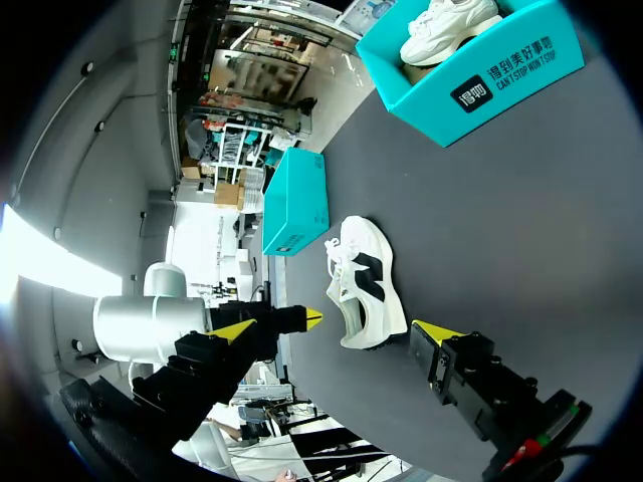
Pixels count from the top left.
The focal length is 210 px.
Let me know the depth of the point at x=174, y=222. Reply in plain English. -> It's about 3928 millimetres away.
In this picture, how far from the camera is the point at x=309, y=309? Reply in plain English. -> That's 356 millimetres.
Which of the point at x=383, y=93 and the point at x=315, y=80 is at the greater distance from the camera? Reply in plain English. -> That's the point at x=315, y=80.
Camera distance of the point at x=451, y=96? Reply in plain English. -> Close to 198 millimetres.
